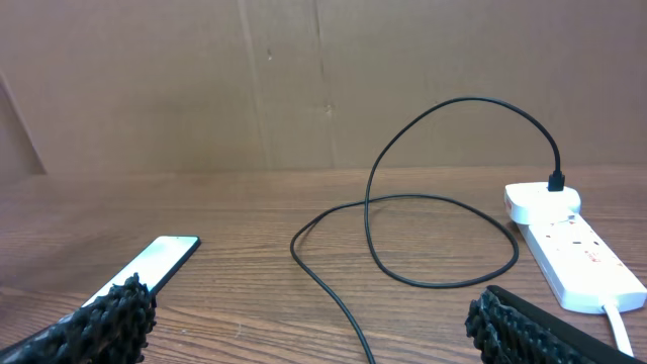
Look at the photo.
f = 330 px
left/right distance from the fingertips to the phone at pixel (160, 259)
Use m. Just the number. Use signs: + is right.
-0.219
Determine if the end effector, advanced 0.1 m along its pointing direction, would still be short of the phone at pixel (160, 259).
yep
